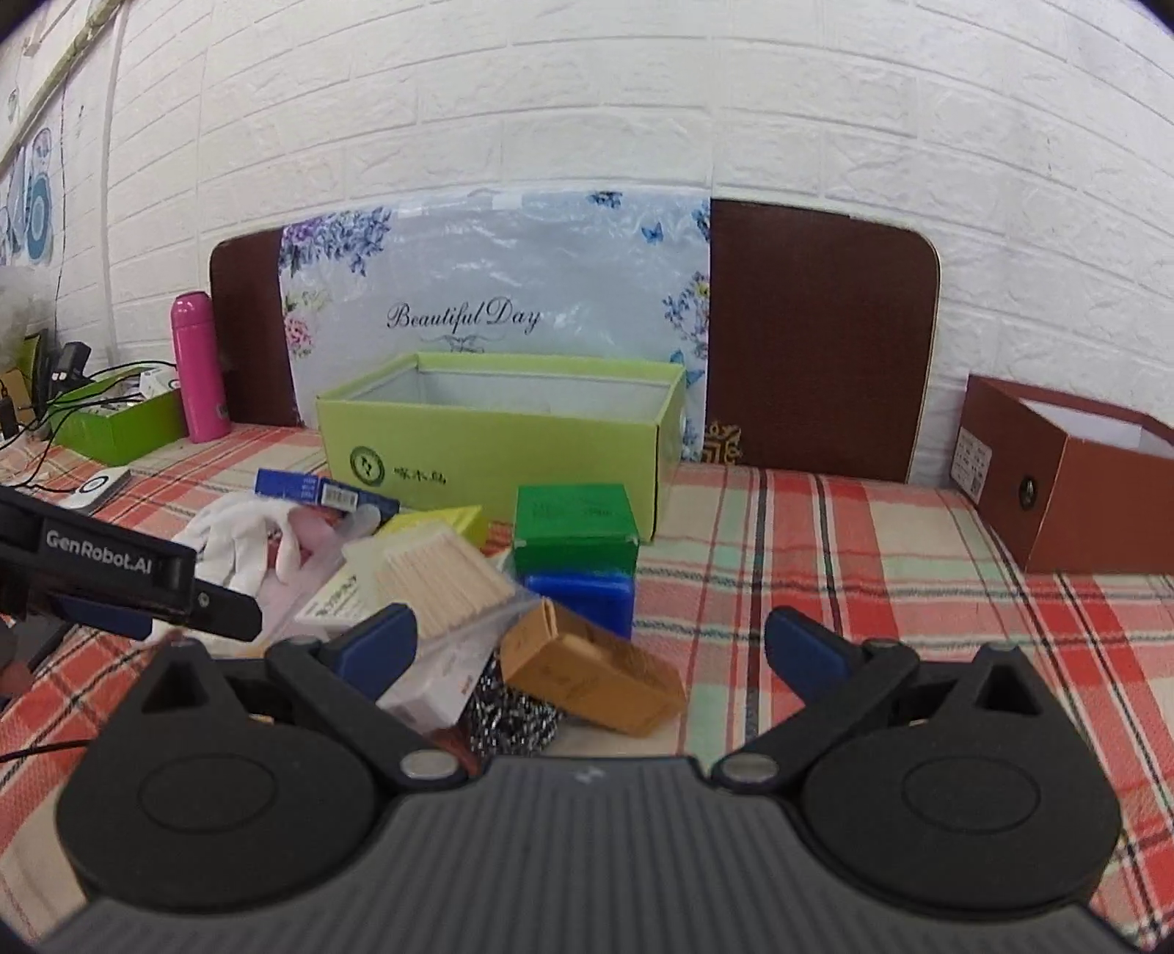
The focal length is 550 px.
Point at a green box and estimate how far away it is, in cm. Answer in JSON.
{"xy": [564, 525], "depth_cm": 26.8}
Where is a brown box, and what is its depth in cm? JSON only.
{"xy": [556, 657], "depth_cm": 20.0}
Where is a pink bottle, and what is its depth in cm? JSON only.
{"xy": [193, 332], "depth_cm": 54.7}
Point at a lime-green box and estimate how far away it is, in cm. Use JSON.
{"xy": [434, 428], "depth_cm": 38.2}
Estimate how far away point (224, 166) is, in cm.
53.6
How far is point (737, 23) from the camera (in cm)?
36.3
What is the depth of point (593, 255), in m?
0.466
